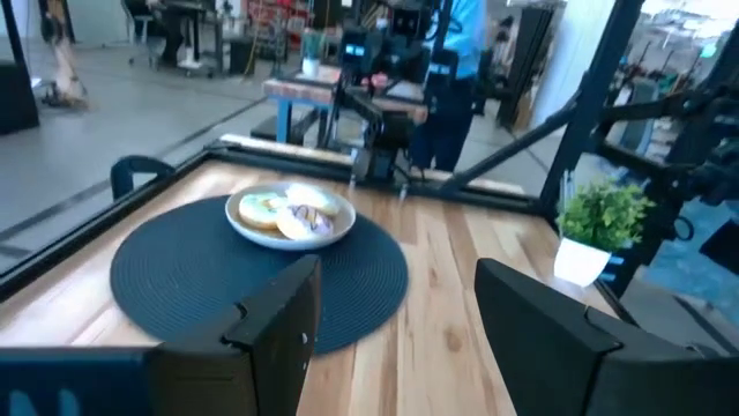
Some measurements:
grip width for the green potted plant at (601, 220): 9.9cm.
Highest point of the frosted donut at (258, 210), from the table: 3.9cm.
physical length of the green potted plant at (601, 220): 16.1cm.
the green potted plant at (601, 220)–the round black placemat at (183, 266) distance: 58.2cm.
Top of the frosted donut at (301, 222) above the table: 5.4cm.
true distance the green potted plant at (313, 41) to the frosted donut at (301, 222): 194.9cm.
